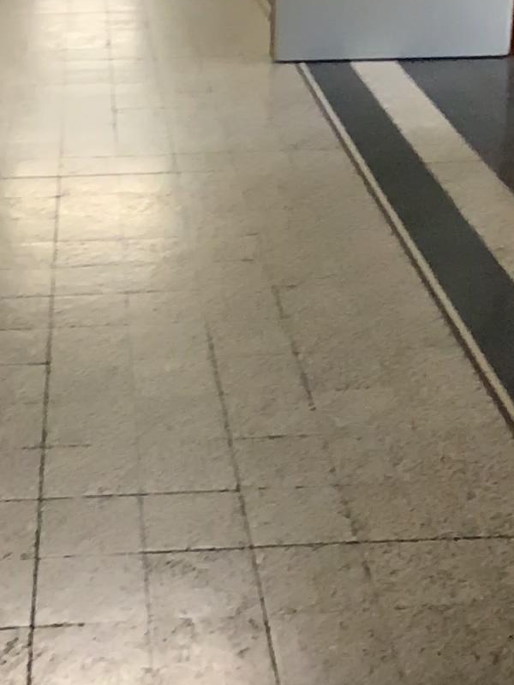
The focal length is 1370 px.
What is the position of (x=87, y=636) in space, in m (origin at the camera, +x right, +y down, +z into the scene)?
(-0.29, 0.50, 2.35)

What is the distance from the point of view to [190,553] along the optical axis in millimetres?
2573

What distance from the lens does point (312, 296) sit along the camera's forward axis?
11.9 ft

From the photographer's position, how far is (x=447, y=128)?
4.95 metres

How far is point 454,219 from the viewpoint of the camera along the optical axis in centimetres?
412

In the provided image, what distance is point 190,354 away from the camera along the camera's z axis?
3311mm

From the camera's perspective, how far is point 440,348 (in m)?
3.36

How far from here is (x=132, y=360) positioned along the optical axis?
3277 mm

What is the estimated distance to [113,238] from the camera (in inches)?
157

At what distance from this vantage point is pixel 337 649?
7.68ft
